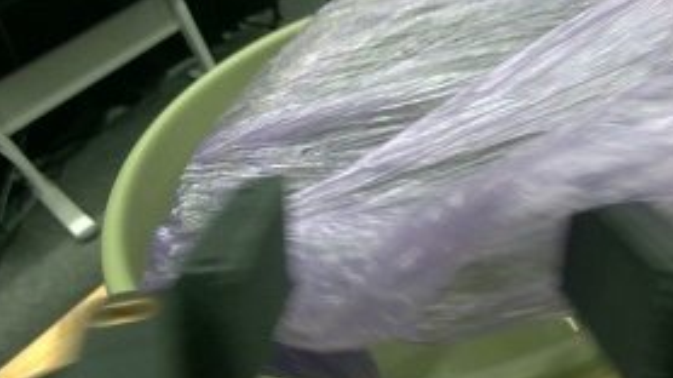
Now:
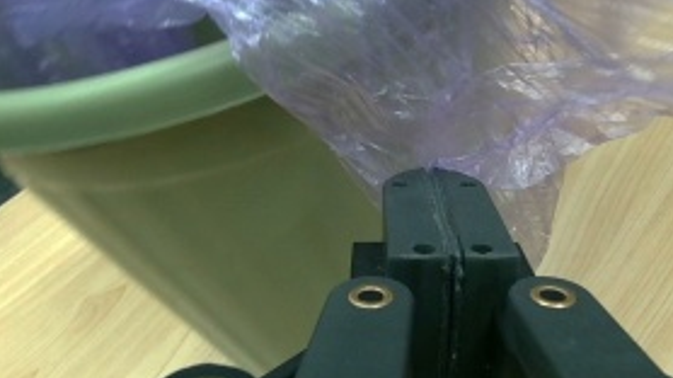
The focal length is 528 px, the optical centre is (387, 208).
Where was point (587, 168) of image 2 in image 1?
out of view
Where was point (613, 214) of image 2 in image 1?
out of view
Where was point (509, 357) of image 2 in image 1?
on the gripper
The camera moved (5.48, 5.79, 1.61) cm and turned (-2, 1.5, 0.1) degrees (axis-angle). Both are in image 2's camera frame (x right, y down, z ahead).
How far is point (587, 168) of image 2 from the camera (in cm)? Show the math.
Same point in image 1: out of view, so can't triangulate
Estimated depth ≈ 33.0 cm
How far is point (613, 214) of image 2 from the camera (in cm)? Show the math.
Same point in image 1: out of view, so can't triangulate
Estimated depth ≈ 30.0 cm
